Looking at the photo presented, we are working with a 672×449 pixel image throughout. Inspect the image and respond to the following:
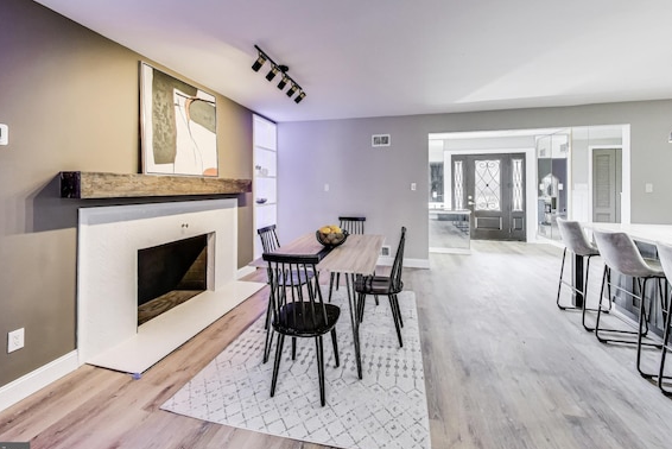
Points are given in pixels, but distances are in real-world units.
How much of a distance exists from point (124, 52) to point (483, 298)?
13.9ft

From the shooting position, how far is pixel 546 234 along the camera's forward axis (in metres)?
6.94

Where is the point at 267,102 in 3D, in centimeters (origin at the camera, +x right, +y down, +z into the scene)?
(-93, -165, 419)

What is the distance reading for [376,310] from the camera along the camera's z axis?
128 inches

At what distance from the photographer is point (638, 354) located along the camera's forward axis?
7.12 feet

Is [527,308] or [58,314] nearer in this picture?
[58,314]

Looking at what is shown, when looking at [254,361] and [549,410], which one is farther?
[254,361]

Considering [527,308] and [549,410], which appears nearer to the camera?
[549,410]

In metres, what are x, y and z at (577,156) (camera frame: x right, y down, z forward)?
(4.75, -1.36, 6.31)

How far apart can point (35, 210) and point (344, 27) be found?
2403 mm

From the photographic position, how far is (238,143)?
4.21 metres

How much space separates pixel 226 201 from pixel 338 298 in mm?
1843

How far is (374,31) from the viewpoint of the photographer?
2.34 m

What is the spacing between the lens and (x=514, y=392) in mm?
1986

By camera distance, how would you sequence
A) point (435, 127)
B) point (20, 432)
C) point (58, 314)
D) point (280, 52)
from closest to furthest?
point (20, 432)
point (58, 314)
point (280, 52)
point (435, 127)

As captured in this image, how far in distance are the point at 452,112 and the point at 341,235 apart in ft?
10.5

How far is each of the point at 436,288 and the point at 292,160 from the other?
3080 millimetres

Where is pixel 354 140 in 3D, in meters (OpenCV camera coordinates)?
(0.29, -1.38, 5.15)

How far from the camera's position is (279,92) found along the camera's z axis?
12.3 feet

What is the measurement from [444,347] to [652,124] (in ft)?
14.3

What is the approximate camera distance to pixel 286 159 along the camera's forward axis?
540cm

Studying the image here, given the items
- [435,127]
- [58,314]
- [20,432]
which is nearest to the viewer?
[20,432]

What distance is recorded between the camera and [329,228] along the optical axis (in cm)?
274
